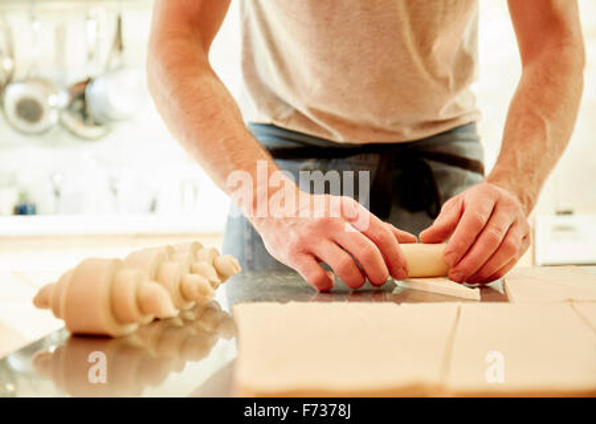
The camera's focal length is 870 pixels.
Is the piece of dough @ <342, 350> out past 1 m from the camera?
no
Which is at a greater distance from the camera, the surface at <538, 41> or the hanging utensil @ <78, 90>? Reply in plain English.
The hanging utensil @ <78, 90> is the more distant one.
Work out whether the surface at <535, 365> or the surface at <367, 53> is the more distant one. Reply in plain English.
Looks like the surface at <367, 53>.
